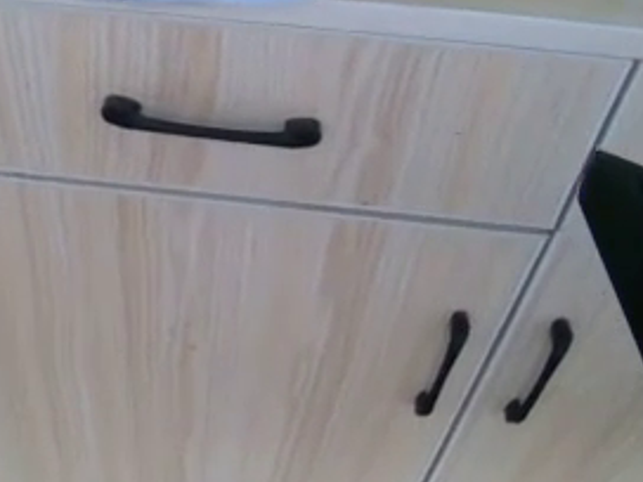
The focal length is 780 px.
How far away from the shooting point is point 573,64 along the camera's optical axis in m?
0.43

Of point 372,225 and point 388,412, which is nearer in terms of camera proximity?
point 372,225

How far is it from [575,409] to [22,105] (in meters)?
0.51

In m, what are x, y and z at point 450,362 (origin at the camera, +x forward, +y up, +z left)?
(0.609, -0.092, -0.097)

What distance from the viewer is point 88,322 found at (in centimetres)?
61.7

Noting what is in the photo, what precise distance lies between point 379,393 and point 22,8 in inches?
16.72

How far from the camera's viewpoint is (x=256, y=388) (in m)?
0.68

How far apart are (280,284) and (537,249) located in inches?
7.05

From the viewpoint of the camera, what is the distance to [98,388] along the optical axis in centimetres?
68.8

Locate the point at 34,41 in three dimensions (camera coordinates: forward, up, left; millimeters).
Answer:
(427, 114, 163)

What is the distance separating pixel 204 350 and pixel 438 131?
28.2 centimetres

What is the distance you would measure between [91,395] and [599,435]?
44.8 cm

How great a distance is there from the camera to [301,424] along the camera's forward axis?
0.72m

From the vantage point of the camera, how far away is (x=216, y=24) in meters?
0.42

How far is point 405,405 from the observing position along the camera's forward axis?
2.246 feet

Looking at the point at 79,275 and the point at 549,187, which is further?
the point at 79,275

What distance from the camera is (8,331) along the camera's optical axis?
2.073ft

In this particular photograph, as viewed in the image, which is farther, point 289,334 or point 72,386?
point 72,386

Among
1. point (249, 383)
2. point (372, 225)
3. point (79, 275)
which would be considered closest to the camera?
point (372, 225)

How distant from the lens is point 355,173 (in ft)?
1.62

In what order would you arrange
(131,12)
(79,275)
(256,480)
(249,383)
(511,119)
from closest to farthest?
(131,12)
(511,119)
(79,275)
(249,383)
(256,480)

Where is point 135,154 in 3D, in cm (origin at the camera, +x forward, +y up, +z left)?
(48.6, 5.5, 11.7)

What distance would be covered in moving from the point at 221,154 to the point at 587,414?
40.1 cm
